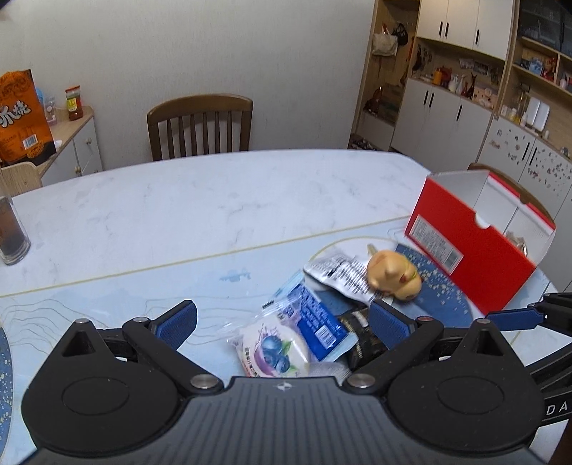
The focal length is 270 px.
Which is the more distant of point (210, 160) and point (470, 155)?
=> Point (470, 155), it's more distant.
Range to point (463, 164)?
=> It's roughly 70.7 inches from the lens.
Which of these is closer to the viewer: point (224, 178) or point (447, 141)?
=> Point (224, 178), I think.
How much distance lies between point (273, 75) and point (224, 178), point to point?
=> About 32.5 inches.
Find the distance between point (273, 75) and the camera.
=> It's about 40.4 inches away.
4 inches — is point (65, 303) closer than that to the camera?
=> nope
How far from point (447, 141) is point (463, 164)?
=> I'd say 10.1 inches.
